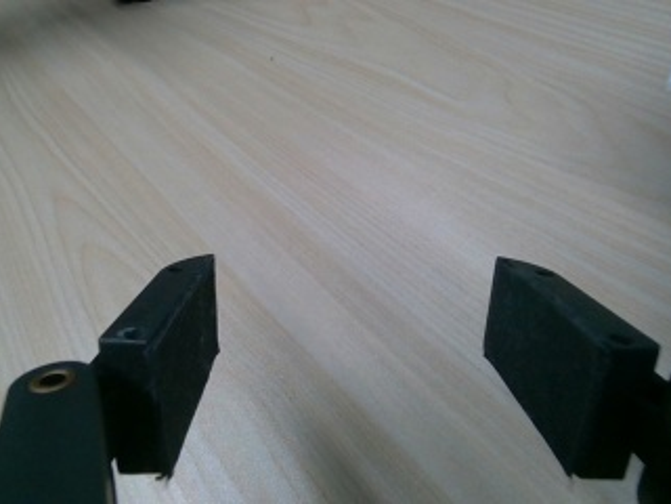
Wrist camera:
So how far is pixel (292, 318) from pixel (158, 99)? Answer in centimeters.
approximately 16.0 centimeters
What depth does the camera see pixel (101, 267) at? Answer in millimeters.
approximately 174 millimeters
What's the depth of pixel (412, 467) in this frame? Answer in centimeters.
approximately 11.9 centimeters
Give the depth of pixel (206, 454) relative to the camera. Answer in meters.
approximately 0.127 meters
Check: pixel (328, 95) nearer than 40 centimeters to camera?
yes
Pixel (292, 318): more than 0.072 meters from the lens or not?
yes
